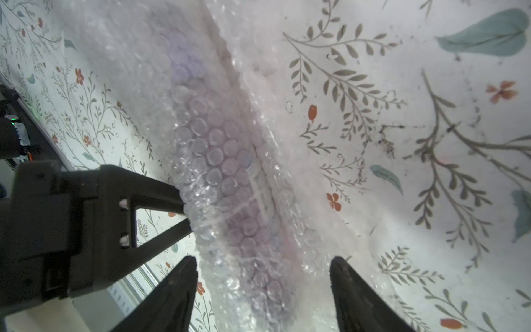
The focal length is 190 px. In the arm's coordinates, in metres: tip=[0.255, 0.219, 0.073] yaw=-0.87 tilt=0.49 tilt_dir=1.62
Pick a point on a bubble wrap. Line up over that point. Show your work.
Bubble wrap: at (205, 157)
Spot straight below the gripper: (294, 216)
Offset right in the picture ≈ -0.050 m
Offset up in the picture ≈ 0.048 m
Picture right, in the arm's axes = (cos(yaw), sin(yaw)) = (cos(-0.87), sin(-0.87)) = (0.645, -0.764)
Picture up, in the arm's axes = (-sin(yaw), cos(yaw)) = (0.764, 0.645)
Move = offset right × picture right + offset up × picture up = -0.050 × (0.645, -0.764) + 0.048 × (0.764, 0.645) = (0.004, 0.069) m
Target = tip + move = (0.255, 0.219) + (0.004, 0.069) = (0.259, 0.288) m
Length of the move = √(0.004² + 0.069²) = 0.069 m
Lined up before the move (within 0.02 m)? 0.069 ≥ 0.02, so no
